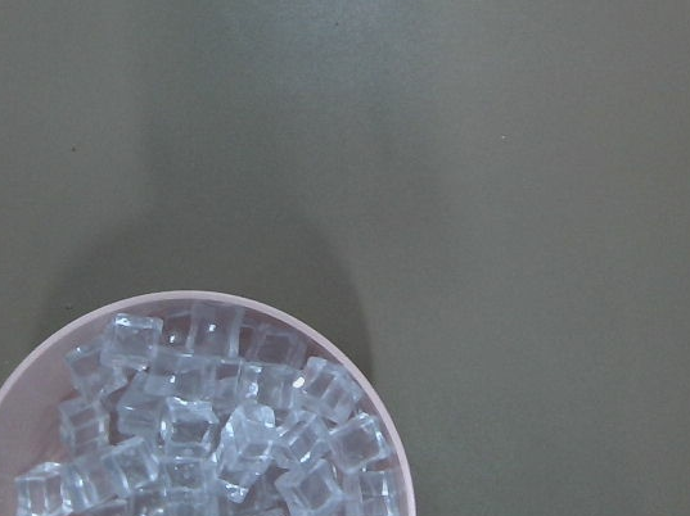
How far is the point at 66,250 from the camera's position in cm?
36.0

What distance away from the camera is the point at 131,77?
0.360 meters

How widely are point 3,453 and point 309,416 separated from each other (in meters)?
0.143

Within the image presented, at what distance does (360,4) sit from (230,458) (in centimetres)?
26.9

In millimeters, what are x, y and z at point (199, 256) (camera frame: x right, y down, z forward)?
(-88, -1, 359)

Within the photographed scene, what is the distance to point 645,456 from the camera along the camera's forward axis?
355 millimetres

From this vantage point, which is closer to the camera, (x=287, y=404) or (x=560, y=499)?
(x=287, y=404)

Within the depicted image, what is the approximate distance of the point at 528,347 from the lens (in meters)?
0.356

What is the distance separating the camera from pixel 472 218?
14.04 inches

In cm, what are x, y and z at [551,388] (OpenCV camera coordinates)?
(12.3, 7.7, 35.6)

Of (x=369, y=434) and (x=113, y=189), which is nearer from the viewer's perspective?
(x=369, y=434)

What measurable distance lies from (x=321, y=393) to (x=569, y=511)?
0.596ft

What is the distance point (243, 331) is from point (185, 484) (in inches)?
3.18

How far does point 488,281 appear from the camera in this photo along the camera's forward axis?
356 millimetres

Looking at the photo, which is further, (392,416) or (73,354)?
(392,416)

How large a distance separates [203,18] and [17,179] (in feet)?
0.494

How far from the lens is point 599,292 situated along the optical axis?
1.166 ft

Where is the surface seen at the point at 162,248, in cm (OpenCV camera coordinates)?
(-11.1, -0.6, 36.0)

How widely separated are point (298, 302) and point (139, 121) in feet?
0.483

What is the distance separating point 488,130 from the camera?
356 mm

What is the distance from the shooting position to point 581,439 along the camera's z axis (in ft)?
1.167
